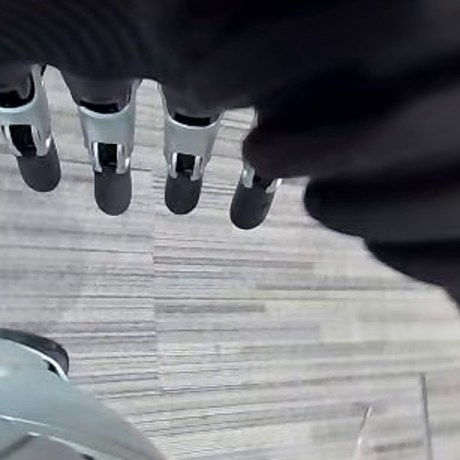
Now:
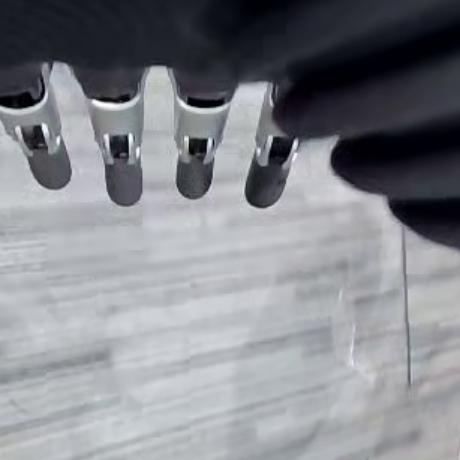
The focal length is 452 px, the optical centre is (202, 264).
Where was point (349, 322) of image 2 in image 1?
out of view
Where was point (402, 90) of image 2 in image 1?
on the gripper
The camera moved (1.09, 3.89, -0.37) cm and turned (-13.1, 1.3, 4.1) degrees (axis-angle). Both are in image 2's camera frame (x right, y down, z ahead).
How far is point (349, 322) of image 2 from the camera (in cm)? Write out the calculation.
In image 1: out of view, so can't triangulate
Depth by eye ~ 79.3 cm
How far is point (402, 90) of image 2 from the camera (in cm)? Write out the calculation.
In image 1: it moves with the camera, so can't triangulate
Depth by eye ~ 6.1 cm
